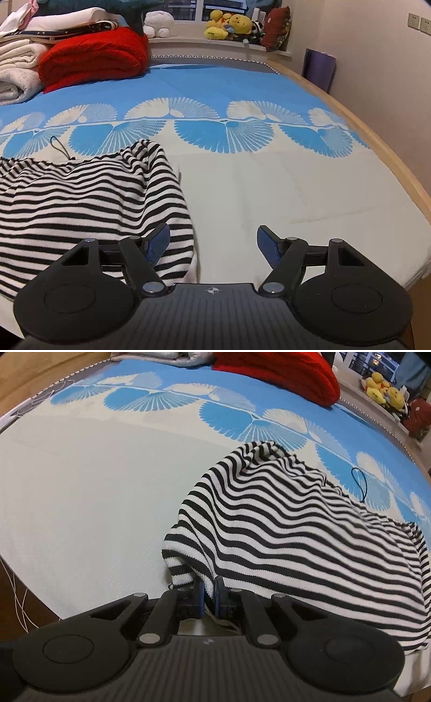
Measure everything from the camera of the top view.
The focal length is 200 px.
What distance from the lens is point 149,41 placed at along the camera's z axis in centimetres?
109.0

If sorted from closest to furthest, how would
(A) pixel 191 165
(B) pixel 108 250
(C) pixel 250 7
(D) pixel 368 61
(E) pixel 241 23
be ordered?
(B) pixel 108 250, (A) pixel 191 165, (D) pixel 368 61, (E) pixel 241 23, (C) pixel 250 7

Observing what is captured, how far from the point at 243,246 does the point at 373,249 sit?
24.7 centimetres

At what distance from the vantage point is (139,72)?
0.830m

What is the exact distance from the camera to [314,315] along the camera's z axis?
0.041m

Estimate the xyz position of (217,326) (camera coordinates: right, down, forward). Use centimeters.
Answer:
(0.0, 3.8, 4.1)

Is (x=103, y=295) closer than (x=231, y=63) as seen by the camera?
Yes

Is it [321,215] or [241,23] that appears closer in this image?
[321,215]

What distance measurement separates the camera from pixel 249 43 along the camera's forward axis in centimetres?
123.4

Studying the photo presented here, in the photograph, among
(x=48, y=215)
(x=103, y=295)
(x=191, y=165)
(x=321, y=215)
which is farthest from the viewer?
(x=191, y=165)

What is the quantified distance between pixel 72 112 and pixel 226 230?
2.057ft

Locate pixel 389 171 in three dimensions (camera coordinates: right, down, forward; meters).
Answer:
(0.523, -0.014, 0.446)

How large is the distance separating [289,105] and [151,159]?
1.904 feet

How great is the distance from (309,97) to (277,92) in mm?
162

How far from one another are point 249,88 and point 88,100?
0.643m

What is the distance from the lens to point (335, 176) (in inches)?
16.05

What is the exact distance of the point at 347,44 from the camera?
0.876 metres

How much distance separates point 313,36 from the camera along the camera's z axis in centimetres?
109.9

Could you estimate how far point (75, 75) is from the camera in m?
0.713

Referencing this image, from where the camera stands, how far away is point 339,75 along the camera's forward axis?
1.029 meters

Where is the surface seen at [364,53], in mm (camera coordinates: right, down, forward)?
(851, -707, 771)

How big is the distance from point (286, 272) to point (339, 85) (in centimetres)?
140.3

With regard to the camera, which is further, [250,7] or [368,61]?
[250,7]
